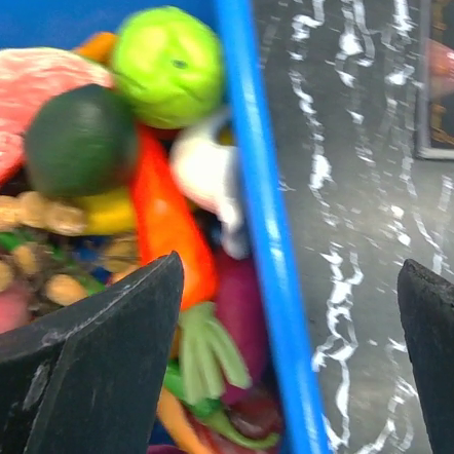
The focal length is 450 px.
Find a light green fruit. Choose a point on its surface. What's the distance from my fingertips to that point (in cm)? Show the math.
Where the fingertips would meet: pixel (288, 267), depth ≈ 14.9 cm
Light green fruit: pixel (166, 55), depth ≈ 22.6 cm
Ahead = object depth - fingertip depth = 22.6 - 14.9 = 7.7 cm
Right of the fingertips ≈ -6.3 cm
Down from the fingertips ≈ -9.8 cm
Total distance = √(ahead² + right² + down²) = √(7.7² + (-6.3)² + (-9.8)²) = 14.0 cm
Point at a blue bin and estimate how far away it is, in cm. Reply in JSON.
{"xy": [22, 2], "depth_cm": 26.9}
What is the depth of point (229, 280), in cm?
27.4
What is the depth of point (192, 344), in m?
0.239
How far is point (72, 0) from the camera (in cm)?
27.4
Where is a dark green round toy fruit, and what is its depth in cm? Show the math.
Pixel: (79, 138)
Edges: (24, 148), (135, 133)
Size in the image = √((135 - 24)² + (148 - 133)²) = 112 px
Real size ≈ 5.6 cm
Distance = focal length · real size / size in the image = 450 · 5.6 / 112 = 22.5 cm
